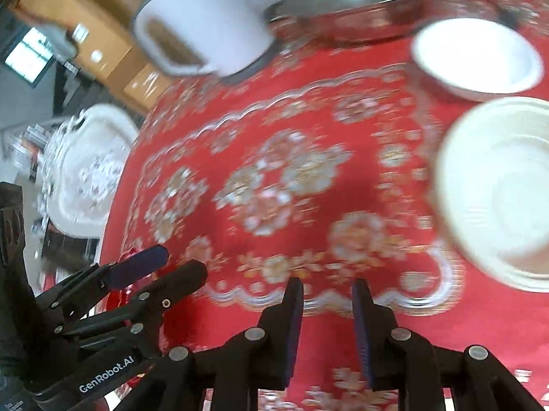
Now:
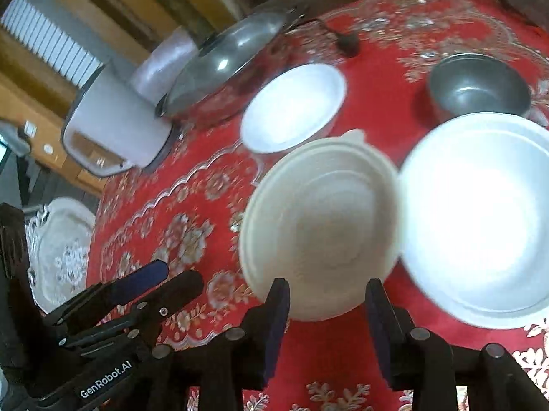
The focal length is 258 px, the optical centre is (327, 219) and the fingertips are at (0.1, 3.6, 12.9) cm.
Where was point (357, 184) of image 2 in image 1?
out of view
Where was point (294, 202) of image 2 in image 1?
[485, 154]
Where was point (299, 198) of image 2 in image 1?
[490, 151]
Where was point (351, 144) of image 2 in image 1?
out of view
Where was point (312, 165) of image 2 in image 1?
[517, 121]
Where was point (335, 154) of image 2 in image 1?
[547, 119]
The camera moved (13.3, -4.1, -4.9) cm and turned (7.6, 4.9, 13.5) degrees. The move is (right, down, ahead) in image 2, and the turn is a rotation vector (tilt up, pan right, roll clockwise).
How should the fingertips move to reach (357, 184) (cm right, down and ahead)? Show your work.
Same point in image 1: out of view, so can't triangulate
Depth ~ 21.4 cm
Right of the camera = (x - centre x) * depth / focal length = (357 - 327) * 21.4 / 258 = 2.5 cm
Down from the camera = (y - centre y) * depth / focal length = (184 - 219) * 21.4 / 258 = -2.9 cm
From the fingertips = (right, down, depth) - fingertips = (2.5, -2.9, 21.4) - (0.1, 3.6, 12.9) = (2.4, -6.5, 8.5) cm
Between the fingers? no
